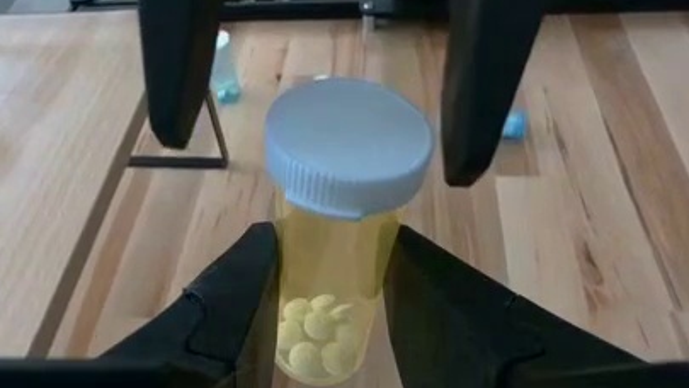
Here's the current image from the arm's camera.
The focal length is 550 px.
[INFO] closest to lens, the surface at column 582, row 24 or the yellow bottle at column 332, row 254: The yellow bottle at column 332, row 254.
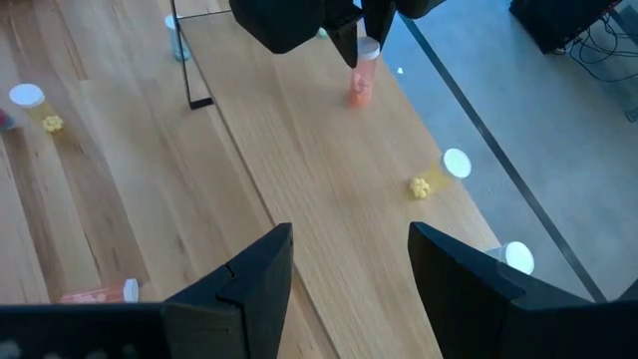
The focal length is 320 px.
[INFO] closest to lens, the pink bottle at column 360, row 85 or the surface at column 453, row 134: The pink bottle at column 360, row 85.
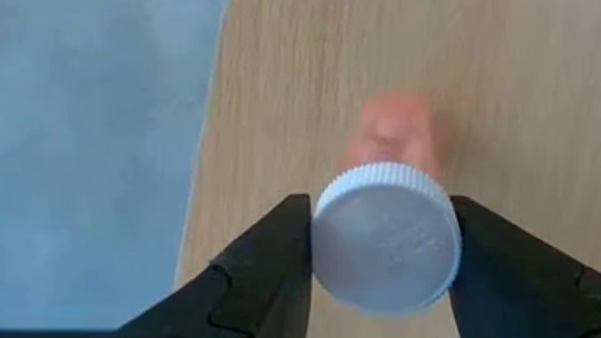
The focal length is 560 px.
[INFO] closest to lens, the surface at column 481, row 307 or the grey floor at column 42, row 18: The surface at column 481, row 307.
